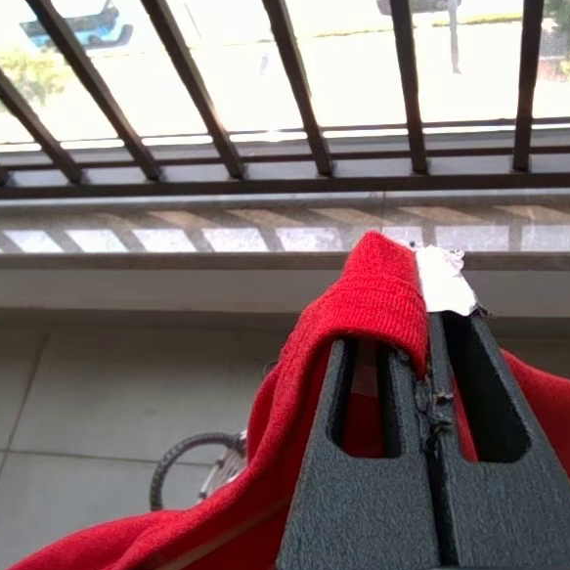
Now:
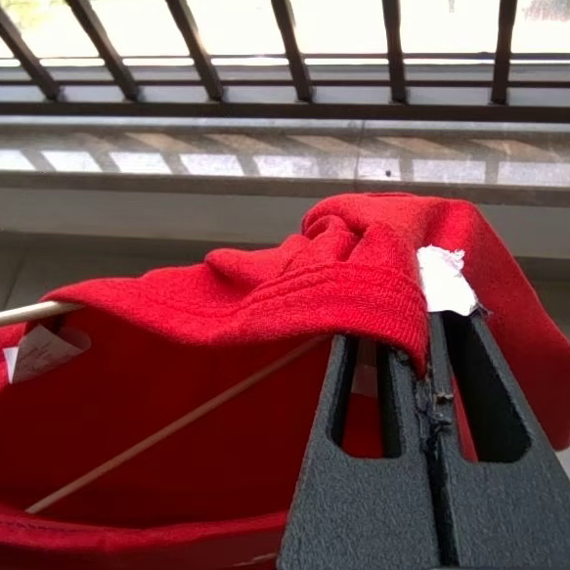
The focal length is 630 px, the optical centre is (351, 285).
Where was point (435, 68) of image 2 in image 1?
[455, 137]
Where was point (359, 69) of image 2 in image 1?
[378, 141]
